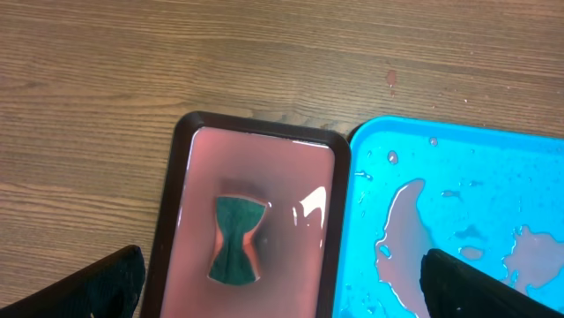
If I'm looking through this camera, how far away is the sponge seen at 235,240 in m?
0.299
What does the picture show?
A dark-rimmed tray of pinkish liquid with a green hourglass-shaped item in it sits on a wooden surface beside a wet blue tray, with dark gripper fingers at the bottom edge.
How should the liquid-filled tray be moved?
Slowly and kept level
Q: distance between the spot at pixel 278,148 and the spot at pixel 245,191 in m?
0.062
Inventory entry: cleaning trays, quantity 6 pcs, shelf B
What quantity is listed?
6 pcs
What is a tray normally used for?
It is used for holding or carrying things.
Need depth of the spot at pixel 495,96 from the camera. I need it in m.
0.356
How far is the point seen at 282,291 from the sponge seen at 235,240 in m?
0.081
